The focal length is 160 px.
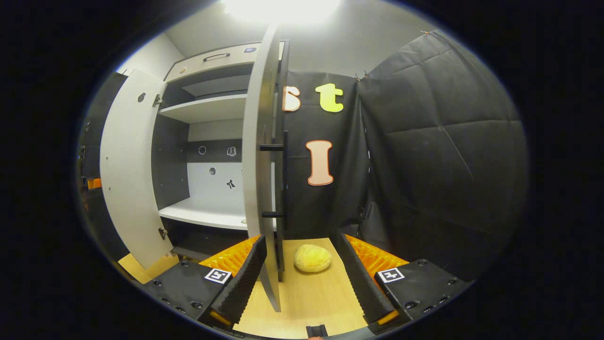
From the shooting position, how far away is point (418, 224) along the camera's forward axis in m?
0.425

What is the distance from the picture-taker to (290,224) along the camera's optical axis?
0.740 meters

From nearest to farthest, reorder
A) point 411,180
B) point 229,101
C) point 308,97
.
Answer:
1. point 229,101
2. point 411,180
3. point 308,97

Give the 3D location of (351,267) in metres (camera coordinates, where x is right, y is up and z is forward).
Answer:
(0.038, -0.083, 0.093)

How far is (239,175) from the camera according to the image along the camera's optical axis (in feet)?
1.770

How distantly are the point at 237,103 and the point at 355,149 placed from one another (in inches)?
24.08

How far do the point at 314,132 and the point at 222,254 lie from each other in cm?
70.6

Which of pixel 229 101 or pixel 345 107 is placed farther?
pixel 345 107

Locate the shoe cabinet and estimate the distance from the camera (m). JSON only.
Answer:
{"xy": [207, 108], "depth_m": 0.347}

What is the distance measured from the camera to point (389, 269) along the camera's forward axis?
0.062 metres

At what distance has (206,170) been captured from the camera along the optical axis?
52.0 cm

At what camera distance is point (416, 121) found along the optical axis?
1.318 feet

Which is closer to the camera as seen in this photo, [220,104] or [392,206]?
[220,104]

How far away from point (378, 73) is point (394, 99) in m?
0.224

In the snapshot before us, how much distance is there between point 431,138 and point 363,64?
798 millimetres

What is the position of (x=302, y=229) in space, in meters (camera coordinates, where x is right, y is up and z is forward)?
(-0.004, -0.335, 0.751)

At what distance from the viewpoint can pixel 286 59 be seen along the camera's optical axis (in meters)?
0.266

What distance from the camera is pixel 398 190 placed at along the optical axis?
55.1 cm
